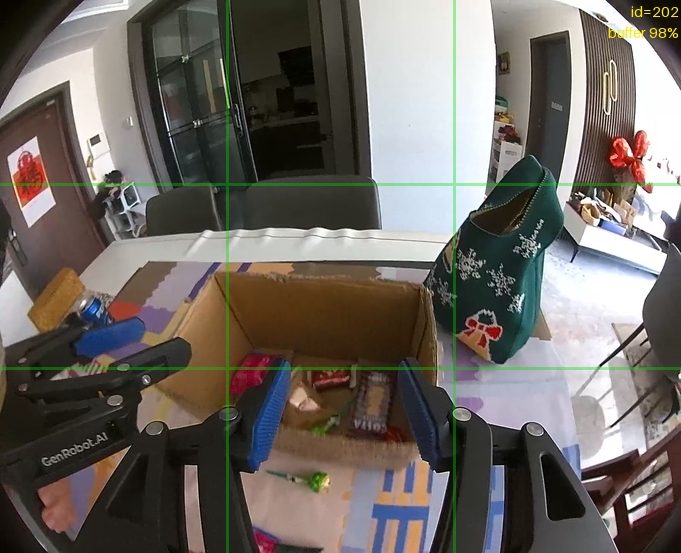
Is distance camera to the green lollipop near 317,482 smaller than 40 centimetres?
yes

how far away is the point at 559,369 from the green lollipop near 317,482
~37.4 centimetres

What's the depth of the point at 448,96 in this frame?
~87.2 centimetres

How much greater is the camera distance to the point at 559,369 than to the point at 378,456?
~12.7 centimetres

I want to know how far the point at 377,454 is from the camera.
~15.5 centimetres

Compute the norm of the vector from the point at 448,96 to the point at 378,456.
~131.1 centimetres

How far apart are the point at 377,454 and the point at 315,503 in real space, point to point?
~14.7 centimetres

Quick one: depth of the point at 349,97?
~105.2 centimetres

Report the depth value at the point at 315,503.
~21.8 centimetres

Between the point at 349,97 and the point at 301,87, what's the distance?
~239.8 centimetres

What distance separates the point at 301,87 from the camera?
~263.3 centimetres

